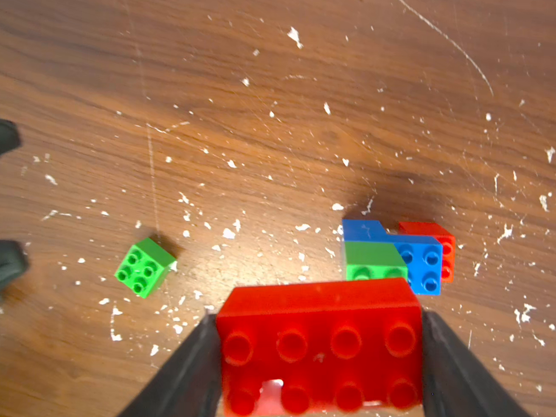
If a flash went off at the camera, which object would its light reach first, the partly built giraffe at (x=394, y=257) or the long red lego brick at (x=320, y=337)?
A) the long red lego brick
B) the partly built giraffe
A
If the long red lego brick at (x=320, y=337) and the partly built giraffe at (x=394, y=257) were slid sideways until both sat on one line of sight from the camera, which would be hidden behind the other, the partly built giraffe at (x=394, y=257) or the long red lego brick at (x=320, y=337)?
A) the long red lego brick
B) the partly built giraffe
B
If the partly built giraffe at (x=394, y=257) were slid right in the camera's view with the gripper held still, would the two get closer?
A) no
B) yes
A
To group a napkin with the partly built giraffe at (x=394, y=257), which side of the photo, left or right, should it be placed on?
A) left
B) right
B
